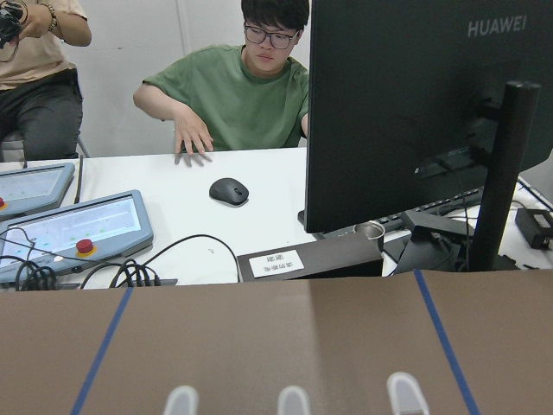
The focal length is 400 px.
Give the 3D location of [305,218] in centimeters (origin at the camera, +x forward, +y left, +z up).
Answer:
(58.1, -4.1, -1.8)

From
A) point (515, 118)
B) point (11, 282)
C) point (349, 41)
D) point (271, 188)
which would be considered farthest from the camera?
point (271, 188)

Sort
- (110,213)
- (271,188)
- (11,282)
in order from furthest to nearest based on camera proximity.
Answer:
(271,188), (110,213), (11,282)

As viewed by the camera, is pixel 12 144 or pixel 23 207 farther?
pixel 12 144

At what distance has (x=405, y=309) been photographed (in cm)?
49.8

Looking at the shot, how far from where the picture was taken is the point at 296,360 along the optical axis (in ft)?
1.458

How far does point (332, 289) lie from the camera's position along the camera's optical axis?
21.04 inches

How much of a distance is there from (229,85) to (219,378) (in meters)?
0.966

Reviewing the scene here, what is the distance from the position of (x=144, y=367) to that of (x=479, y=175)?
57.7 centimetres

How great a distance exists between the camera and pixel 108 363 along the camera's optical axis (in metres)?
0.454

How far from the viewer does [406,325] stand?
476 millimetres

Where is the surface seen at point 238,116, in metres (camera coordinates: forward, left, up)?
(1.249, 0.124, 0.281)

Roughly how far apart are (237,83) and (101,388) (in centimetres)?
97.0

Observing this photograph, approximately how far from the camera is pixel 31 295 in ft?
1.823

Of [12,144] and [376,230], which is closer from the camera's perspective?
[376,230]

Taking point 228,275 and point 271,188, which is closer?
point 228,275

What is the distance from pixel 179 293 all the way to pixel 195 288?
0.023 metres

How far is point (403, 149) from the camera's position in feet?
1.846

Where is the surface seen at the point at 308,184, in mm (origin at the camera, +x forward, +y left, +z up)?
(545, -42, 29)

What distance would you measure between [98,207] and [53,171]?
28.6cm

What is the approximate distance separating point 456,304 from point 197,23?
2.054 meters

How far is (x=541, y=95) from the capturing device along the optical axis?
633mm

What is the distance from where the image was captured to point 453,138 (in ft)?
1.931
